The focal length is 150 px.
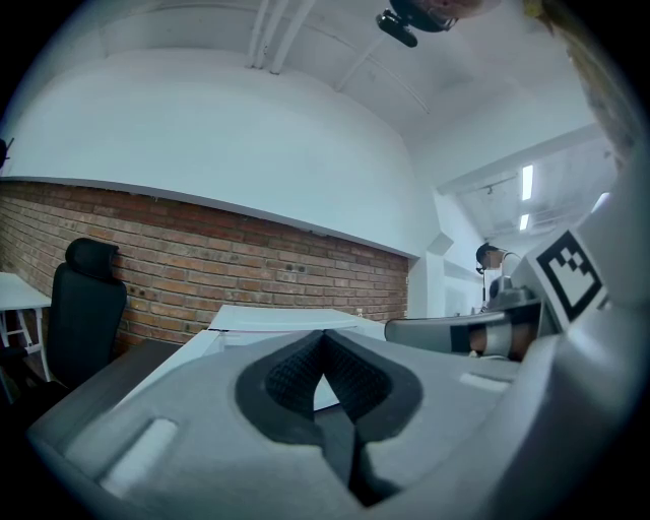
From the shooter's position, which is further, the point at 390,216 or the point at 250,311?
the point at 390,216

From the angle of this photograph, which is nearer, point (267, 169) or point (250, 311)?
point (250, 311)

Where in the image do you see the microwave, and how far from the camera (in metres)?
[289,320], 0.375 metres

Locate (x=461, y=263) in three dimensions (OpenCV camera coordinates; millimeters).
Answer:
(2054, 83, 1867)

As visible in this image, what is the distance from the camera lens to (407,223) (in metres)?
1.24

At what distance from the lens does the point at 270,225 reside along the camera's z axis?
2.665 feet

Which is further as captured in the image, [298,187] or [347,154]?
[347,154]

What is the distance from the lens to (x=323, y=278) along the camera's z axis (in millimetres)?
929

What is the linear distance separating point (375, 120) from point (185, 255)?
214.2 cm

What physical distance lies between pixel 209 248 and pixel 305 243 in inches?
20.27

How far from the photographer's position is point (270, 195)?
0.70m

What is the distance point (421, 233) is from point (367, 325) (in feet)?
4.10

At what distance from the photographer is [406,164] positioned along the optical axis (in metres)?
1.48

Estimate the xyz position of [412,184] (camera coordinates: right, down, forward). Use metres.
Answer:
(0.947, -0.801, 1.437)

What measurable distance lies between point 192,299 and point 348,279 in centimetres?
90.2

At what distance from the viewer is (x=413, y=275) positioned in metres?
1.31

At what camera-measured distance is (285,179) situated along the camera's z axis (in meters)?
0.75

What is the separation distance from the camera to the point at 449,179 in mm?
1179
